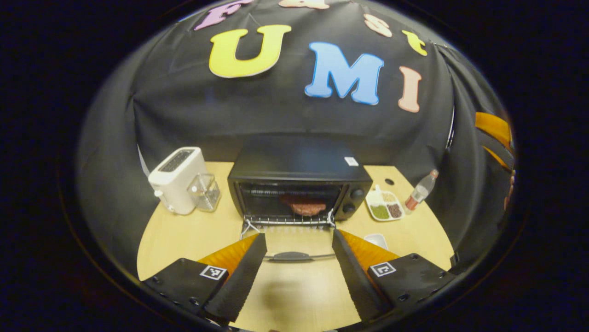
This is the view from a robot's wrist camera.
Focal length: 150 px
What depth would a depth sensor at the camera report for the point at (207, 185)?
0.395 m.
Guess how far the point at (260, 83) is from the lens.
0.474 m.
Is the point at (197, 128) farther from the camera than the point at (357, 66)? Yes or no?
Yes.
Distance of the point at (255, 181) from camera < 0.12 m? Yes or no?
No.
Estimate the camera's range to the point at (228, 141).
0.607 m.
